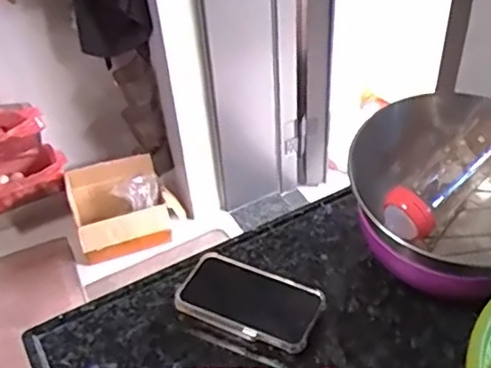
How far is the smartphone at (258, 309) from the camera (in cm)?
64.9
